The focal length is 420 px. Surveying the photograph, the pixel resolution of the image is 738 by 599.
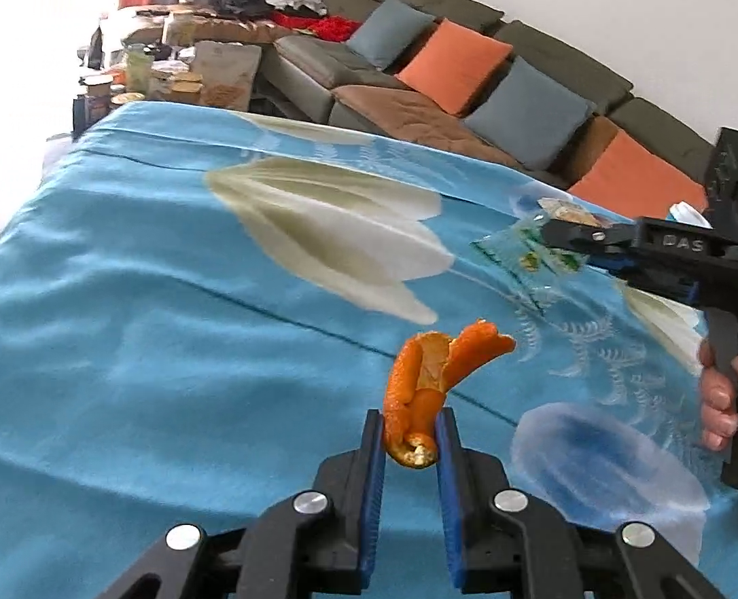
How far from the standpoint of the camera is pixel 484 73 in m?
1.531

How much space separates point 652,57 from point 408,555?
1.959 meters

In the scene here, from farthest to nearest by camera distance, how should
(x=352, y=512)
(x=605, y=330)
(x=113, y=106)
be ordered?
1. (x=113, y=106)
2. (x=605, y=330)
3. (x=352, y=512)

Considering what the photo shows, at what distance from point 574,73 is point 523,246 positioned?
1.660 meters

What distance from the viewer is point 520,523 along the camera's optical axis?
67 millimetres

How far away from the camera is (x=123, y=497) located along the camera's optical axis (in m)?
0.105

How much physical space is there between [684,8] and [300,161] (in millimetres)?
1901

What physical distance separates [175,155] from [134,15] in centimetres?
250.2

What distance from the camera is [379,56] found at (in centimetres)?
186.5

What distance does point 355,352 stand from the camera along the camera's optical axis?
0.588ft

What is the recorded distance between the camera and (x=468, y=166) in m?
0.354

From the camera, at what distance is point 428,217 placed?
0.910 ft

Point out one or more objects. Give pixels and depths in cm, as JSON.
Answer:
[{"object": "blue floral cloth", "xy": [133, 352], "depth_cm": 14.3}, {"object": "orange peel", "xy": [432, 390], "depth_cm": 12.8}]

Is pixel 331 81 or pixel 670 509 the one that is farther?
pixel 331 81

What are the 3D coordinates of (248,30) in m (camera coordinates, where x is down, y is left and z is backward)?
(-1.423, 0.671, -1.830)

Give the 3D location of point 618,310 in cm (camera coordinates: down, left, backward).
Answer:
(0.7, -18.9, -27.8)

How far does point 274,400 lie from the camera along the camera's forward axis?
14.9 centimetres

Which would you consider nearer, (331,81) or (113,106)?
(113,106)
